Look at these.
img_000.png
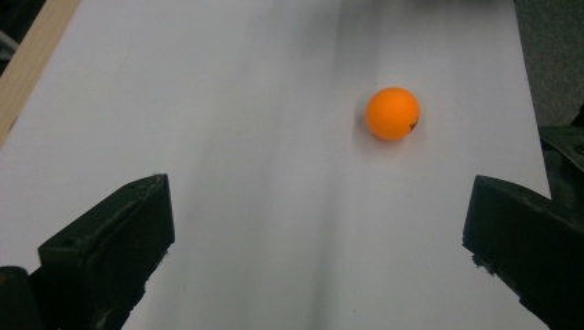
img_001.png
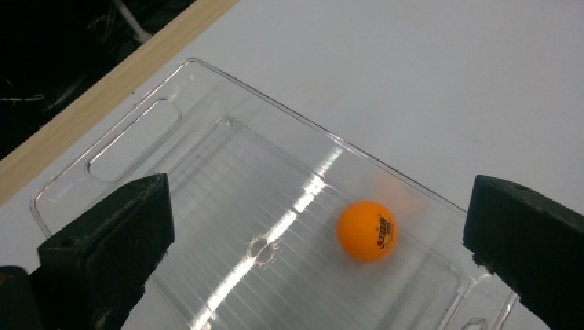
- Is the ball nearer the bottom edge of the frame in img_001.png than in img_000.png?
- Yes.
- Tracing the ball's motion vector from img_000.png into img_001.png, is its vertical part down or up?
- Down.
